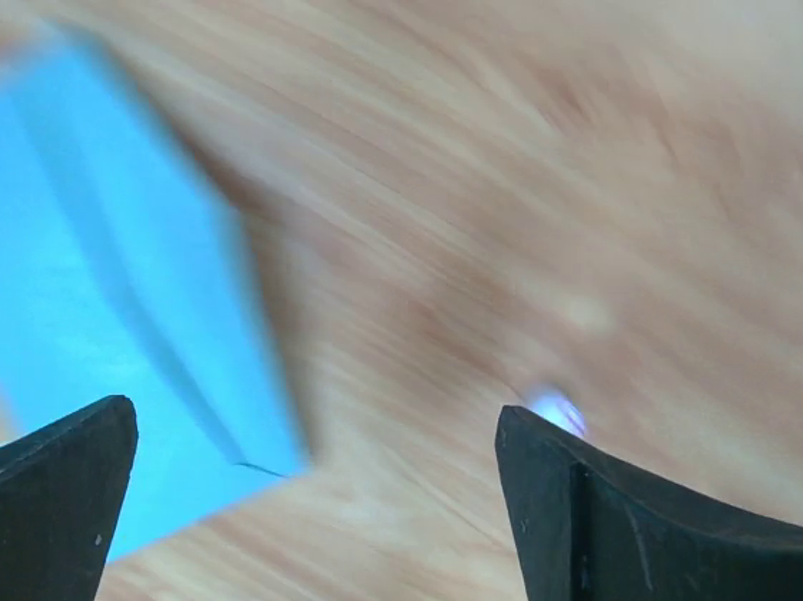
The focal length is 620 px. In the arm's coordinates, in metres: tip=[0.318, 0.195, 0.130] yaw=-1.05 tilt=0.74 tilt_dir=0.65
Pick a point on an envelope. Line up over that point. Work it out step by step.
Envelope: pixel (63, 225)
Going straight down, the gripper lands at: (357, 341)
Gap right in the image ~ -0.132 m
Gap up in the image ~ 0.051 m
Image right, in the arm's axes = (cos(yaw), sin(yaw)) = (cos(-1.05), sin(-1.05)) = (0.498, -0.867)
Image up, in the arm's axes = (-sin(yaw), cos(yaw)) = (0.867, 0.498)
Move = gap right * image right + gap up * image up = -0.132 * (0.498, -0.867) + 0.051 * (0.867, 0.498) = (-0.022, 0.140) m
Target = tip + move = (0.318, 0.195) + (-0.022, 0.140) = (0.296, 0.335) m
Length of the move = sqrt((-0.022)**2 + 0.140**2) = 0.142 m
Already lined up (within 0.02 m)? 0.142 >= 0.02, so no
